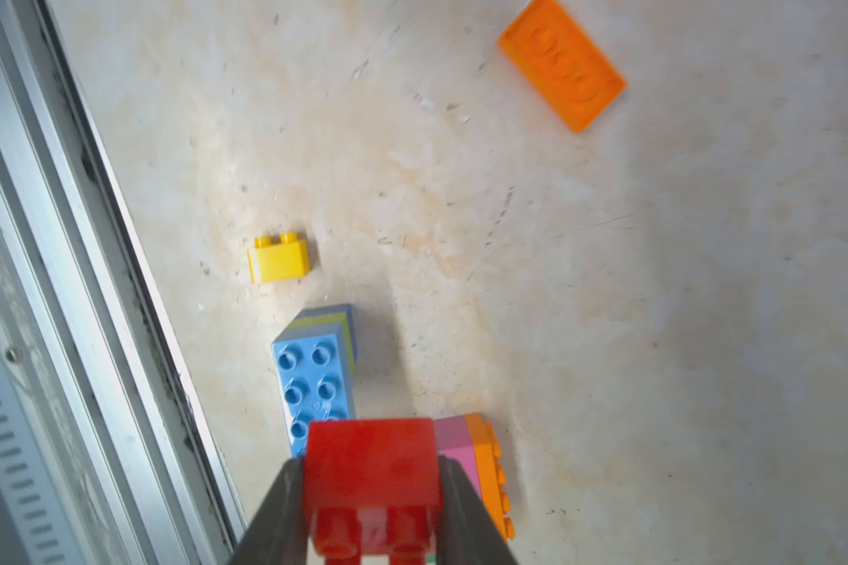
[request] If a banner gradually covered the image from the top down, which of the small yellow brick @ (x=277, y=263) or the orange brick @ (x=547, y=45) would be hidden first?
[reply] the orange brick
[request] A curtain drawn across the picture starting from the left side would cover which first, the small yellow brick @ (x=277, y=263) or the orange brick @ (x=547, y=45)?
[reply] the small yellow brick
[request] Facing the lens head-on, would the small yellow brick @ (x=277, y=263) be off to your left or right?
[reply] right
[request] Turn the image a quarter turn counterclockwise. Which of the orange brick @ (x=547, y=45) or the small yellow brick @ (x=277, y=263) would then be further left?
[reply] the orange brick
